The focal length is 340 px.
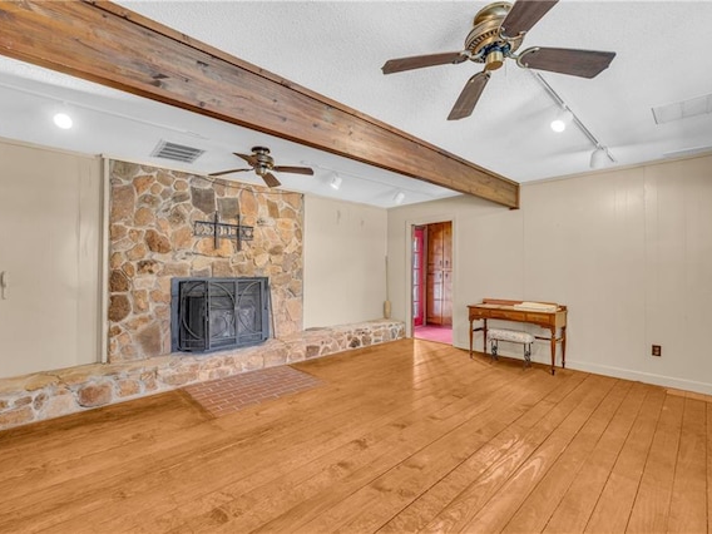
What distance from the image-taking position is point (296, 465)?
6.99ft

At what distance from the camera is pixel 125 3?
1.48m

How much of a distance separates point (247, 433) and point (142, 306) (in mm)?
1949

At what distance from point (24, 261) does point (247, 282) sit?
210cm

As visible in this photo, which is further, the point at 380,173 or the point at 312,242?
the point at 312,242

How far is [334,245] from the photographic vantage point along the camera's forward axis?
18.0 feet

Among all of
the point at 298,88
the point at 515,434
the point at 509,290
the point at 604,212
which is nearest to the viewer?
the point at 298,88

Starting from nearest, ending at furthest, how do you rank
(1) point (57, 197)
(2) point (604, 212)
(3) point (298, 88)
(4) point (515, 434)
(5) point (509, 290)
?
(3) point (298, 88), (4) point (515, 434), (1) point (57, 197), (2) point (604, 212), (5) point (509, 290)

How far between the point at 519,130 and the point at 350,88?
1.55 m

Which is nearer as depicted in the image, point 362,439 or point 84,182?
point 362,439

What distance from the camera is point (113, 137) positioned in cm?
288

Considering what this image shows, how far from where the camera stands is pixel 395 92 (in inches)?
87.4

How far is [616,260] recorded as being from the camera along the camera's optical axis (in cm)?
395

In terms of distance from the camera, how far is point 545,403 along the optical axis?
319 centimetres

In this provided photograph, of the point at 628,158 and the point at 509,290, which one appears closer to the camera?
the point at 628,158

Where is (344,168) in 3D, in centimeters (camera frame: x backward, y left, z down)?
(-381, 14, -110)

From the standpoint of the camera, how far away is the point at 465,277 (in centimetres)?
517

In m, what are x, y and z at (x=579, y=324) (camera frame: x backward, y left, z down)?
(-4.19, -2.67, 0.69)

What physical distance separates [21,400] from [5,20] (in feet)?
8.99

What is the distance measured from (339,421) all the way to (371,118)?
7.86 ft

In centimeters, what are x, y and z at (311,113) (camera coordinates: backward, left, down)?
(-225, 30, -102)

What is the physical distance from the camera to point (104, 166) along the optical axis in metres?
3.34

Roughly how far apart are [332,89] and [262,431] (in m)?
2.49
